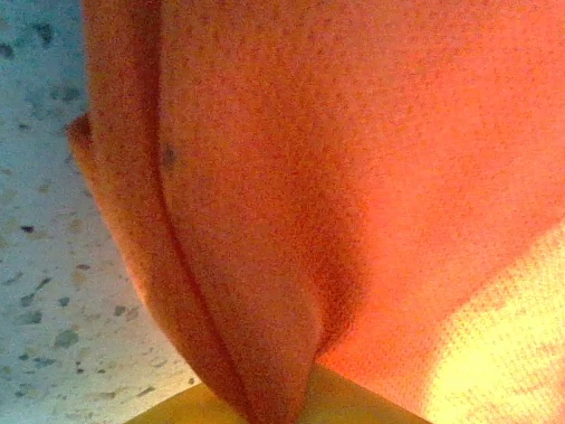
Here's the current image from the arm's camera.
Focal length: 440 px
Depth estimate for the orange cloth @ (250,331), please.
6.9 centimeters

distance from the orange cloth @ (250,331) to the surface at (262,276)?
0.9 centimeters

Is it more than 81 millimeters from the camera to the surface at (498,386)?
yep

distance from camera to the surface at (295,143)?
7.1 centimeters

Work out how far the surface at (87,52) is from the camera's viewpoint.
5.2 centimeters

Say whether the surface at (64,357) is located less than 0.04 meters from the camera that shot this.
nope

